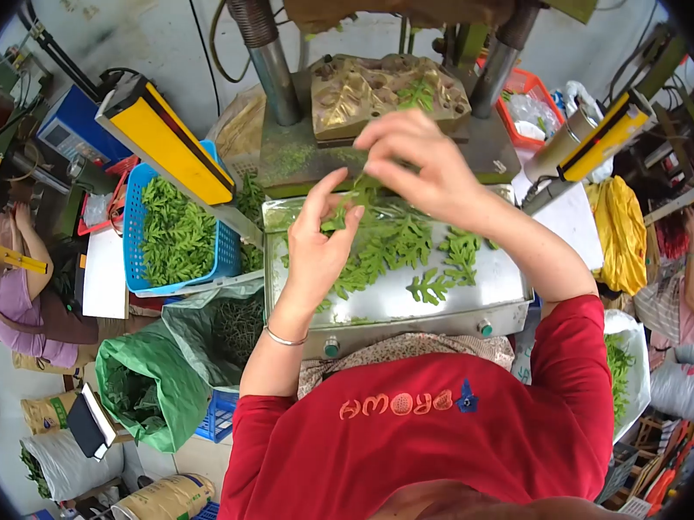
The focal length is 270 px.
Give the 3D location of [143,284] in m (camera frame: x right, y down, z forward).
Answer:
(-0.520, 0.062, 0.534)

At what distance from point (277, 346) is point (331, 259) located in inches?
5.00

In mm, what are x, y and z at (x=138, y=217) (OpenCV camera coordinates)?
(-568, -116, 559)

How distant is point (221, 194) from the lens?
0.893ft

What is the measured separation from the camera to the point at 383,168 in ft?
0.698

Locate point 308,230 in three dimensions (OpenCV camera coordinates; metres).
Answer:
(-0.036, -0.028, 0.248)

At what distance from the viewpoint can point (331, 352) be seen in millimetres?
456

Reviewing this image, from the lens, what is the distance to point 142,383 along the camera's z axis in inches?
22.06

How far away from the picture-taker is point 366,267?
46.4 centimetres

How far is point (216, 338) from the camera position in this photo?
794 millimetres

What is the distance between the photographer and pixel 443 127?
0.393 metres

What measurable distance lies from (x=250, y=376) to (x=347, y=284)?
0.221 metres

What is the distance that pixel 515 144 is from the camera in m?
0.485

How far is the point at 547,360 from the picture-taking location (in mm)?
210
